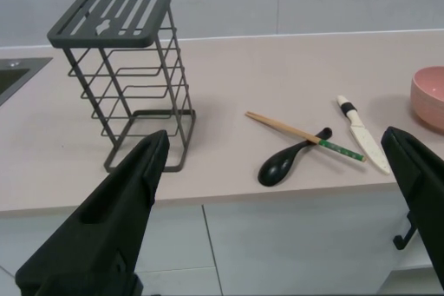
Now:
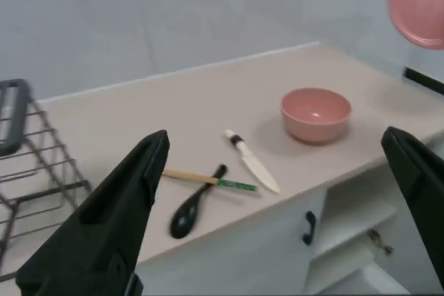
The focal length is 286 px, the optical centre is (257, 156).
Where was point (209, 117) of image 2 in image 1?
[323, 81]
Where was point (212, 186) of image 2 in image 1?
[312, 145]
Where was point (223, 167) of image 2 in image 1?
[328, 130]
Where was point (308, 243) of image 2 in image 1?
[399, 248]
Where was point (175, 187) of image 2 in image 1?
[272, 137]
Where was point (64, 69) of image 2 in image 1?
[199, 11]
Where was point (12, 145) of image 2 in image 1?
[146, 37]
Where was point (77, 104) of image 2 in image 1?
[202, 47]
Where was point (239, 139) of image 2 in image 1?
[352, 107]
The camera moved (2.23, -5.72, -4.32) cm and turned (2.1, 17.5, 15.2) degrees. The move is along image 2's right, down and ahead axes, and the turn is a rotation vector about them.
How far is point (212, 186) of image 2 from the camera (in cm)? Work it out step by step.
In image 1: (312, 145)
Lens distortion: small
With the camera's turn undone = (312, 145) rotated by (-2.1, -17.5, -15.2) degrees = (221, 153)
Parallax in y = 153 - 186 = -33 px
Pixels from centre = 153 - 156 = -3 px
Depth = (focal length × move down - pixels from centre × move ahead) / parallax = (286 × (-5.72) - (-3) × (-4.32)) / (-33) = (-1635.92 - 12.96) / (-33) = -1648.88 / (-33) = 50.0 cm
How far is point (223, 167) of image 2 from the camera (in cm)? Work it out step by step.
In image 1: (328, 130)
Lens distortion: small
With the camera's turn undone = (328, 130) rotated by (-2.1, -17.5, -15.2) degrees = (232, 135)
Parallax in y = 135 - 167 = -32 px
Pixels from centre = 135 - 156 = -21 px
Depth = (focal length × move down - pixels from centre × move ahead) / parallax = (286 × (-5.72) - (-21) × (-4.32)) / (-32) = (-1635.92 - 90.72) / (-32) = -1726.64 / (-32) = 54.0 cm
